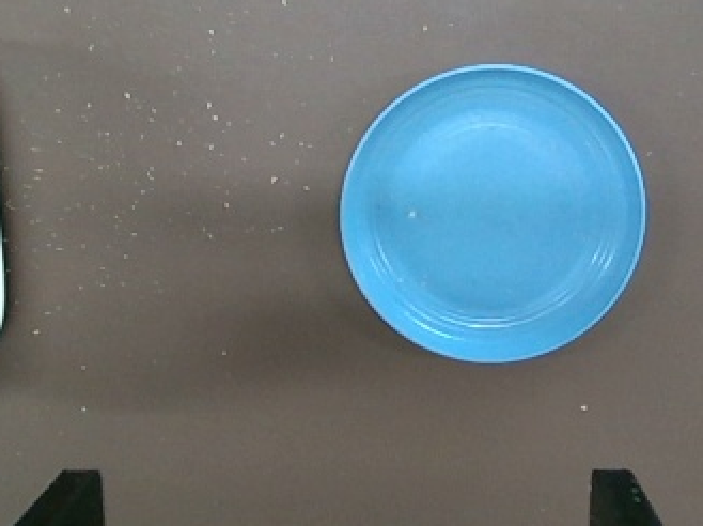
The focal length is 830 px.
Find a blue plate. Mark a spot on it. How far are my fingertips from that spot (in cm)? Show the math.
Where the fingertips would meet: pixel (350, 489), depth ~ 16.4 cm
Blue plate: pixel (492, 210), depth ~ 55.5 cm
Ahead = object depth - fingertip depth = 55.5 - 16.4 = 39.1 cm
Right of the fingertips ~ 7.1 cm
Down from the fingertips ~ -3.9 cm
Distance = sqrt(ahead**2 + right**2 + down**2) = sqrt(39.1**2 + 7.1**2 + (-3.9)**2) = 39.9 cm
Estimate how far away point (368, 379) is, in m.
0.581
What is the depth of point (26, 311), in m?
0.571
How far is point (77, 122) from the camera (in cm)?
55.1
